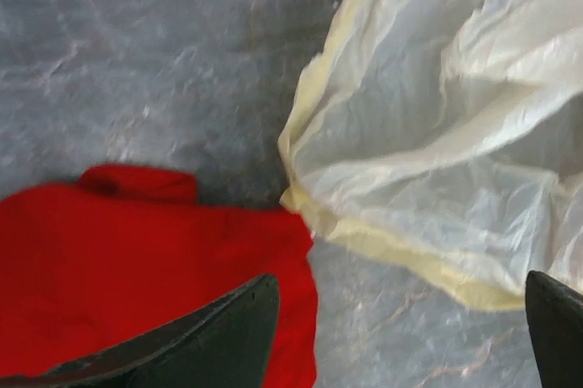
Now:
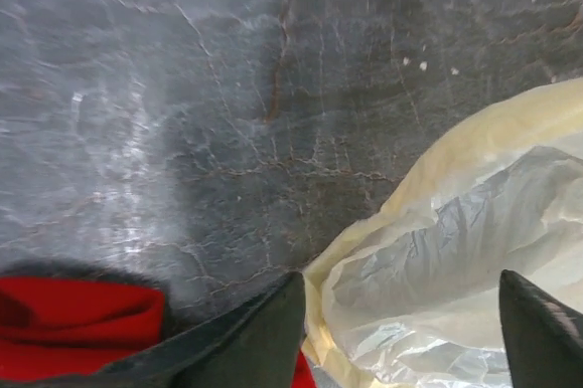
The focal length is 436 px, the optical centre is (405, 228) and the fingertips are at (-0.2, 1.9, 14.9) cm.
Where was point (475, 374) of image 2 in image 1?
[406, 207]
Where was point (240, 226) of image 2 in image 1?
[240, 129]
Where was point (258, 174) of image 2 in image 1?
[248, 91]
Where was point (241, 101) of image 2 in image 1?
[229, 40]
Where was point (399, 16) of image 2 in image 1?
out of view
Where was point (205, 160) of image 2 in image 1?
[212, 83]
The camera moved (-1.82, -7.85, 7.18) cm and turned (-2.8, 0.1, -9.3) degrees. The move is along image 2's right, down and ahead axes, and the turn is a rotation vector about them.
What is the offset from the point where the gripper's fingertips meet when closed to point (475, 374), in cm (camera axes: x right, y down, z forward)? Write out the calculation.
Same point in image 1: (406, 207)
Lens distortion: small
Corrected for the turn = (406, 207) rotated by (2.8, -0.1, 9.3) degrees = (410, 186)
Disparity in y = 186 - 374 = -188 px
Pixels from centre = 186 - 228 = -42 px
Depth = (focal length * move down - pixels from centre * move ahead) / disparity = (436 * (-7.85) - (-42) * 7.18) / (-188) = (-3422.6 - (-301.56)) / (-188) = -3121.04 / (-188) = 16.6 cm
Right of the camera = (x - centre x) * depth / focal length = (475 - 405) * 16.6 / 436 = 2.7 cm
Down from the camera = (y - centre y) * depth / focal length = (374 - 228) * 16.6 / 436 = 5.6 cm
From the fingertips = (right, down, depth) - fingertips = (2.7, 5.6, 16.6) - (-0.2, 1.9, 14.9) = (2.9, 3.7, 1.7) cm
Is that point where the fingertips would close? no
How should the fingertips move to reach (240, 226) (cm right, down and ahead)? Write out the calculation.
Same point in image 1: (240, 129)
Lens distortion: small
Corrected for the turn = (240, 129) rotated by (2.8, -0.1, 9.3) degrees = (257, 80)
Disparity in y = 80 - 226 = -146 px
Pixels from centre = 80 - 228 = -148 px
Depth = (focal length * move down - pixels from centre * move ahead) / disparity = (436 * (-7.85) - (-148) * 7.18) / (-146) = (-3422.6 - (-1062.64)) / (-146) = -2359.96 / (-146) = 16.2 cm
Right of the camera = (x - centre x) * depth / focal length = (240 - 405) * 16.2 / 436 = -6.1 cm
Down from the camera = (y - centre y) * depth / focal length = (226 - 228) * 16.2 / 436 = -0.1 cm
From the fingertips = (right, down, depth) - fingertips = (-6.1, -0.1, 16.2) - (-0.2, 1.9, 14.9) = (-5.9, -2.0, 1.3) cm
Is that point where the fingertips would close? no
